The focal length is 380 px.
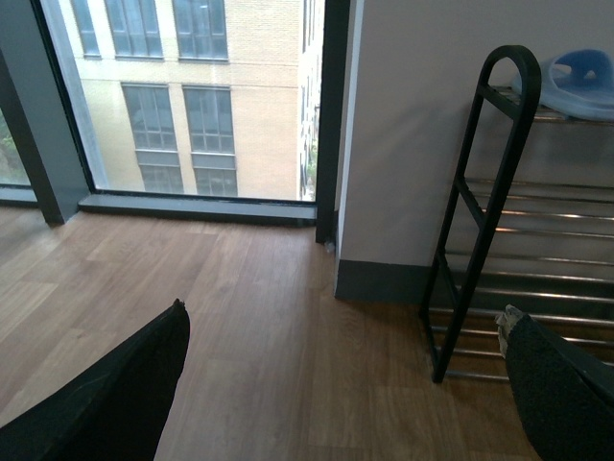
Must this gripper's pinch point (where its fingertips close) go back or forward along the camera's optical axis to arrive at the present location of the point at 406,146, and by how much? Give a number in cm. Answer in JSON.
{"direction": "forward", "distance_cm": 56.2}

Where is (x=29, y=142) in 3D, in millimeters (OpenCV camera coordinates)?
(-783, -263, 1069)

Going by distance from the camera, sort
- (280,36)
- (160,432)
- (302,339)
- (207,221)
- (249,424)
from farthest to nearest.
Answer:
1. (207,221)
2. (280,36)
3. (302,339)
4. (249,424)
5. (160,432)

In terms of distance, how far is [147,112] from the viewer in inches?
45.25

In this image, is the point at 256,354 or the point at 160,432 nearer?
the point at 160,432

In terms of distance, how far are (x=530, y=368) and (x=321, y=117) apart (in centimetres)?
89.7

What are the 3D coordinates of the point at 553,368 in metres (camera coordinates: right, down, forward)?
(0.051, 0.027, 0.078)

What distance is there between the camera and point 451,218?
0.698 metres

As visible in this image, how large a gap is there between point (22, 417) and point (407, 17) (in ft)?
2.104

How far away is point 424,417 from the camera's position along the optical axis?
63.7 cm

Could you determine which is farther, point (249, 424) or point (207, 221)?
point (207, 221)

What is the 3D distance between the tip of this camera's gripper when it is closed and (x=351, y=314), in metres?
0.755

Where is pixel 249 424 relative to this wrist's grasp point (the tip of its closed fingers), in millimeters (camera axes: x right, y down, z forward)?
(-102, 288, 524)

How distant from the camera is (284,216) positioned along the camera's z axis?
1159 millimetres

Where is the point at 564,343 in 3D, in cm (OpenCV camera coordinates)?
(5.6, 2.3, 8.2)

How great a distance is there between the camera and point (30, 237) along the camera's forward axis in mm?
1125

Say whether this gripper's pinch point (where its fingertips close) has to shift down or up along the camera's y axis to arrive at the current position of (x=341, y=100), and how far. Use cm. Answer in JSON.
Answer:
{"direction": "up", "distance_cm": 33.5}

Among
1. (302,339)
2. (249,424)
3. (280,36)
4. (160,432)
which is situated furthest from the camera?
(280,36)

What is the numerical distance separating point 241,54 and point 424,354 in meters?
0.860

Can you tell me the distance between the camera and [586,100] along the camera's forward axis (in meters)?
0.453

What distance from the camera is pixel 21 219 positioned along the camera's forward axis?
47.69 inches

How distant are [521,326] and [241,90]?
3.572 feet

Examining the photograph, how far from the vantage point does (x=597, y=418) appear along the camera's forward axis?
69 mm

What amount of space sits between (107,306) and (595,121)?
94.9cm

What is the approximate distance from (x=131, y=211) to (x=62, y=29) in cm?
53.8

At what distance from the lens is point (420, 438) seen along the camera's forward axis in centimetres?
60.9

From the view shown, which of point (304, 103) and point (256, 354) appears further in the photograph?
point (304, 103)
